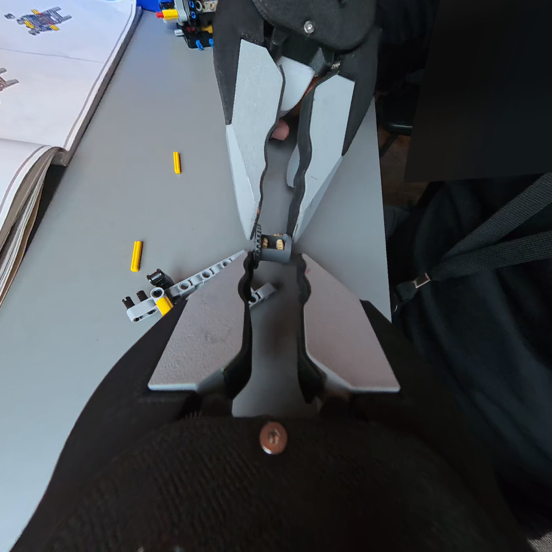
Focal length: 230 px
<question>How far is the spot at (342, 272) from where the picture was taken?
A) 0.18m
B) 0.10m
C) 0.06m
D) 0.33m</question>
<answer>A) 0.18m</answer>
<question>What's the z-distance of the spot at (419, 409) from the camera?
A) 0.12m
B) 0.06m</question>
<answer>B) 0.06m</answer>
<question>Camera distance of the grey table at (149, 209)?
A) 0.18m
B) 0.37m
C) 0.09m</question>
<answer>A) 0.18m</answer>
